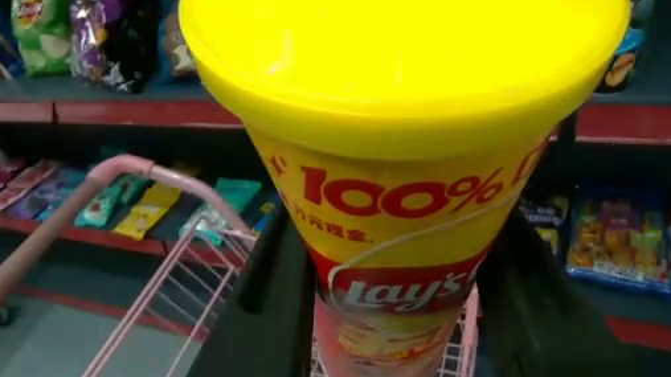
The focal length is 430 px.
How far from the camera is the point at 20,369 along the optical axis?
1672 mm

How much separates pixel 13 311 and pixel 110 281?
21.31 inches

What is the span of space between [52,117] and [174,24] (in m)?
0.365

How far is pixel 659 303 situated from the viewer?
676mm

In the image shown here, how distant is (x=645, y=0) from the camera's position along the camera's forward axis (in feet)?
1.309

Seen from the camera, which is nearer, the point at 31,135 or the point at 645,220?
the point at 645,220

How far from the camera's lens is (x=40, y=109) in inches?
36.11

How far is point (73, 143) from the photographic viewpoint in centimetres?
147.9

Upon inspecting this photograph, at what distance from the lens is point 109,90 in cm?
86.2

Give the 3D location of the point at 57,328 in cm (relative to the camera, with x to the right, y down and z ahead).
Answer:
(-109.2, 55.7, 174.9)

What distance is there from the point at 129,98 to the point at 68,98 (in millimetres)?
177

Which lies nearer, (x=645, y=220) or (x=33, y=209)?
(x=645, y=220)

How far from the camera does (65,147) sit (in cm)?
150.7

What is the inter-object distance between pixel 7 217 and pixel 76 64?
78.9 cm

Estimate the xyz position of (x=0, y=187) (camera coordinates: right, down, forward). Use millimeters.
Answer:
(-1097, -3, 1483)

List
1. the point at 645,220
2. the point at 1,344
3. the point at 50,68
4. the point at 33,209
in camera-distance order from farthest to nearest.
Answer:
the point at 1,344, the point at 33,209, the point at 50,68, the point at 645,220

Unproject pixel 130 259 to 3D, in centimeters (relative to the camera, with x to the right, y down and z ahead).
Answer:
(-77.8, 27.7, 169.0)

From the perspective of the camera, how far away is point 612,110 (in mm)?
451

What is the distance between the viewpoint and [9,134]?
1.561m

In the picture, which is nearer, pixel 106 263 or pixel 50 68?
pixel 50 68

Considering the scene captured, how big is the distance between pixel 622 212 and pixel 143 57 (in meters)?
0.945

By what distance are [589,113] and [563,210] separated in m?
0.433

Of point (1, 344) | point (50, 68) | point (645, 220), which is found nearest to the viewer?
point (645, 220)
